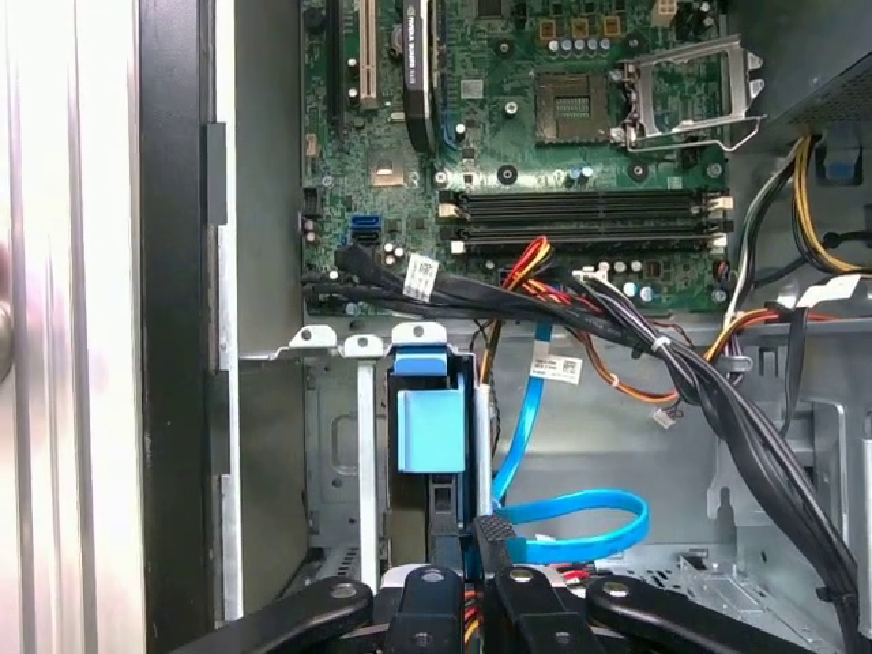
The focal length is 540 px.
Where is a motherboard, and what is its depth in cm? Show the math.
Location: (545, 138)
Edge pixels: (305, 156), (724, 156)
Size in the image = 724 - 305 = 419 px
Actual size ≈ 24.0 cm
Depth = focal length * actual size / size in the image = 540 * 24.0 / 419 = 30.9 cm
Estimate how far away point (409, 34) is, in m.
0.246
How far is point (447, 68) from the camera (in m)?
0.316
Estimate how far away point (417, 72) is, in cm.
24.6
